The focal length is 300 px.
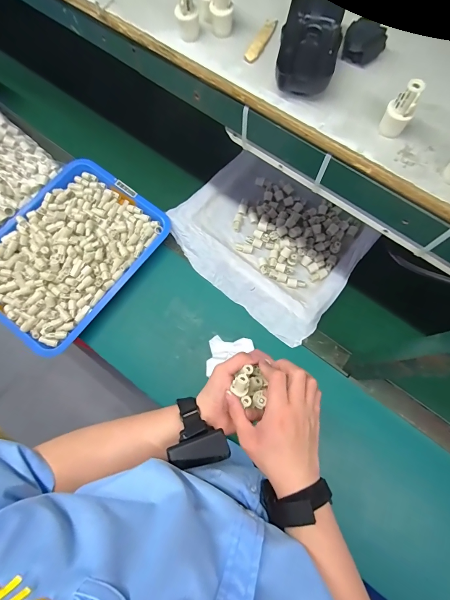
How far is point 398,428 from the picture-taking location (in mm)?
612

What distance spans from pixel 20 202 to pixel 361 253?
2.839ft

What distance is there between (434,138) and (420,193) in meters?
0.06

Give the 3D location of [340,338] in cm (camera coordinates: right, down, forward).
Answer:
(27.7, 9.3, 71.5)

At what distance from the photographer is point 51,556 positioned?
0.637 feet

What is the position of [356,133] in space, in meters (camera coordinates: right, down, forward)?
(0.122, -0.155, 0.277)

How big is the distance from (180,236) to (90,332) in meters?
0.31

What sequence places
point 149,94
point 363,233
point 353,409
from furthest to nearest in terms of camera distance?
point 149,94 → point 363,233 → point 353,409

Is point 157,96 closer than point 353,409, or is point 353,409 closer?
point 353,409

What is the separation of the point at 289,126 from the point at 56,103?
0.98 metres

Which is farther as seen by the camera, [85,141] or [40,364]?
[40,364]

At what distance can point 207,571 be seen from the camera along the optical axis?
0.738ft

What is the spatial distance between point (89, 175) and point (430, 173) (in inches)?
31.07

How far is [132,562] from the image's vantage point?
20.1 centimetres

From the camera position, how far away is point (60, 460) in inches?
13.11

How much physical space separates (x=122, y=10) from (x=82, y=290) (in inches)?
20.48

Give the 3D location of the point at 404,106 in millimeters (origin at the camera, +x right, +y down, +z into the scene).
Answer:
(149, -161, 249)

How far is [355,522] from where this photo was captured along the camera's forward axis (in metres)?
0.61

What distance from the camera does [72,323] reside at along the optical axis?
2.251ft

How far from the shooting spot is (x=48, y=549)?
0.646ft

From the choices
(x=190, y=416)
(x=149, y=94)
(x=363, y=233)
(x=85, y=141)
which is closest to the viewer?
(x=190, y=416)

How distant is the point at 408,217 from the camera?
287mm

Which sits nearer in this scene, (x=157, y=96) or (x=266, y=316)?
(x=266, y=316)
